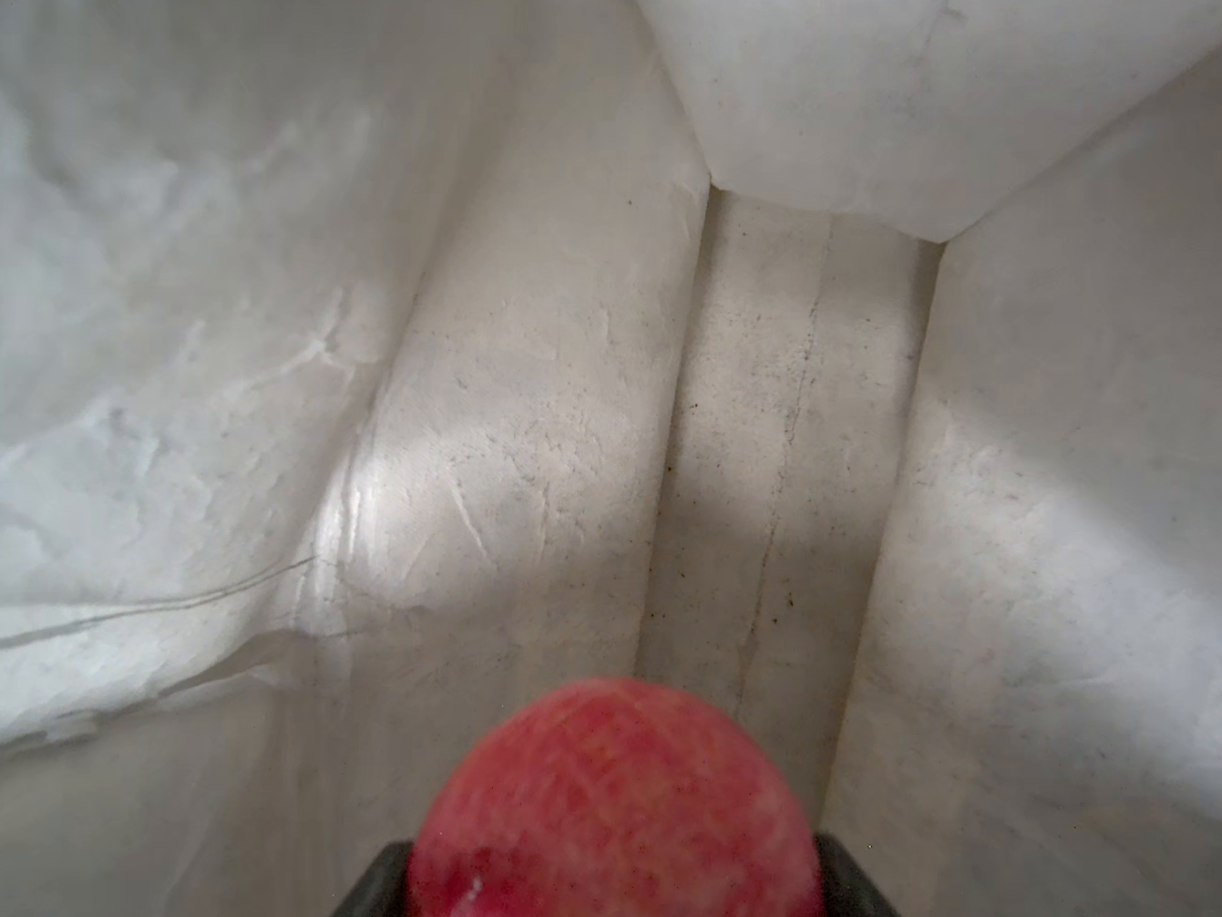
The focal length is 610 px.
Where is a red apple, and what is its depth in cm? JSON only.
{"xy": [614, 905], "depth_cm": 6.6}
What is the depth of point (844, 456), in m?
0.226
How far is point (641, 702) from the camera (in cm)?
8.0
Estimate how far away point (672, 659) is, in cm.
24.5
